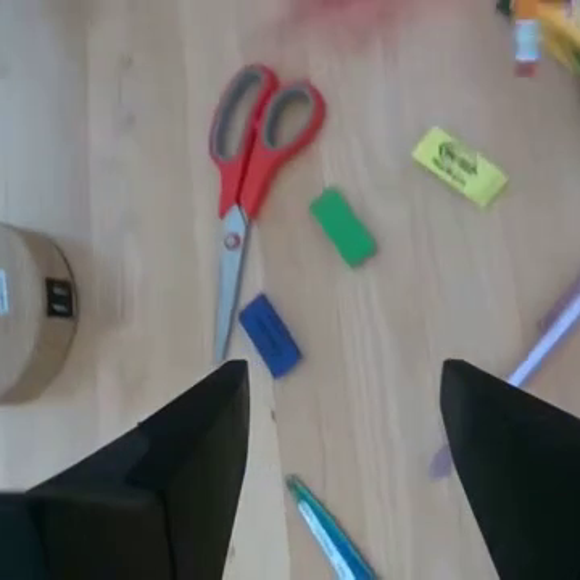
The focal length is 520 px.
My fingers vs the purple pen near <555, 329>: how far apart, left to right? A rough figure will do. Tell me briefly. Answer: 11 centimetres right.
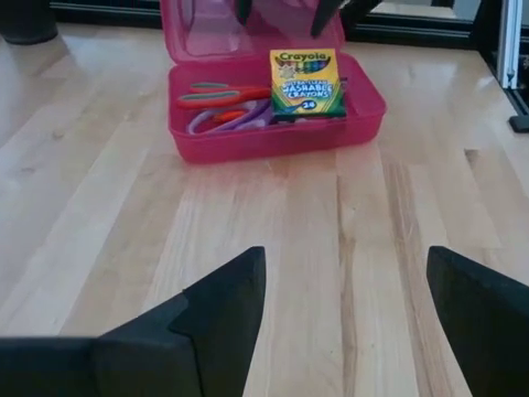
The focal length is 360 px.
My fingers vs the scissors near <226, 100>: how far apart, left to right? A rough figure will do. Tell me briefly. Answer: 10 centimetres left.
